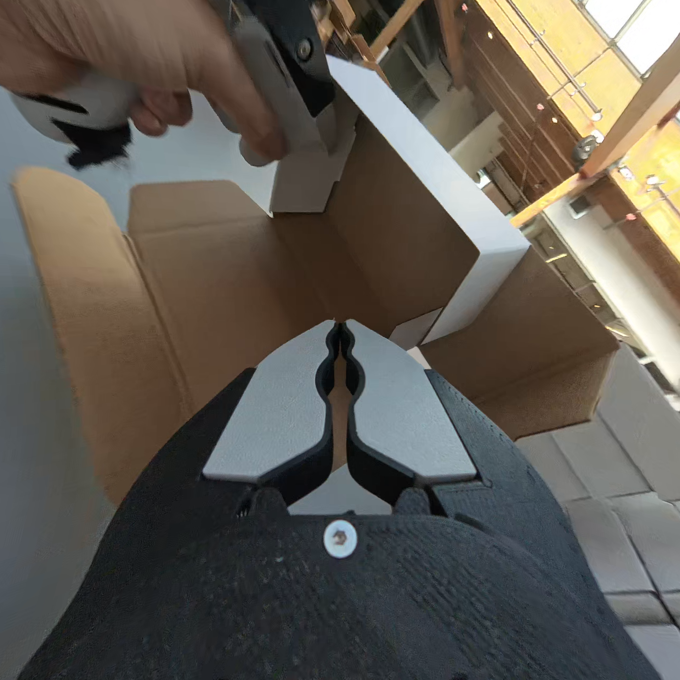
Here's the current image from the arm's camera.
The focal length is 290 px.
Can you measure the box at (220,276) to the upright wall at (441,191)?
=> 139 mm
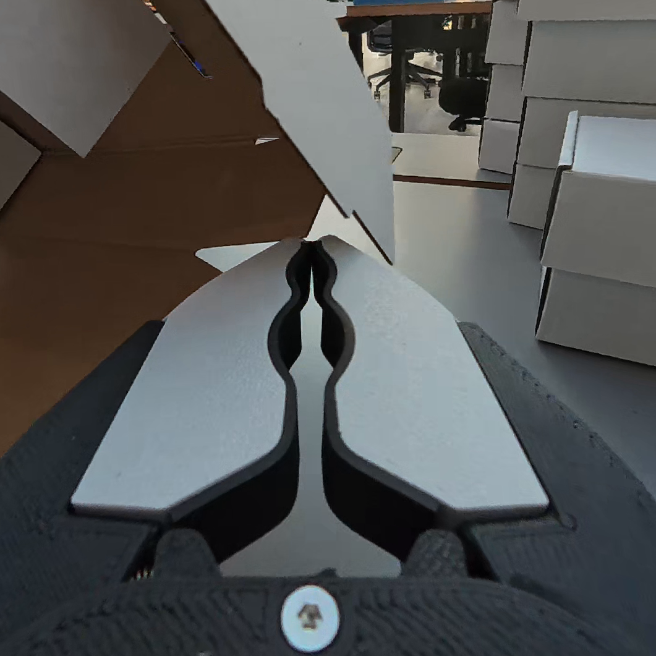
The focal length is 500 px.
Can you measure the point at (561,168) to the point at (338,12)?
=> 1751 mm
